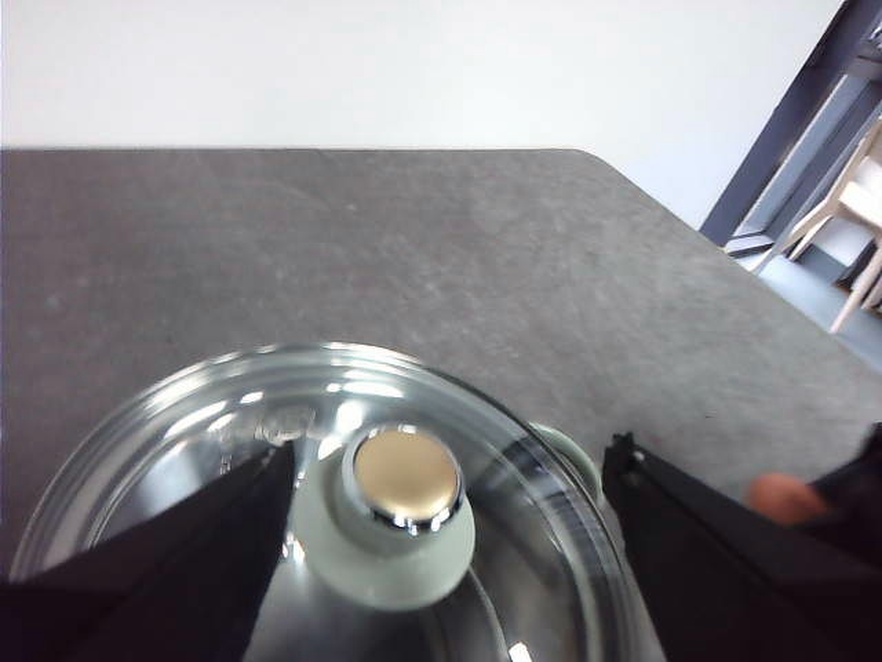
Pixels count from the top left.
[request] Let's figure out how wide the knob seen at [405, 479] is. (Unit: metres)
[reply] Maybe 0.040 m.
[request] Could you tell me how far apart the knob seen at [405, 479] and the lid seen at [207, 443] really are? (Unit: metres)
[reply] Roughly 0.125 m in a straight line.
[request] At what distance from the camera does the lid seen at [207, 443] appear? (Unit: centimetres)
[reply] About 29.9 cm from the camera.
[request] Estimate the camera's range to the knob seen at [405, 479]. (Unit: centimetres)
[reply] It's roughly 22.3 cm from the lens.
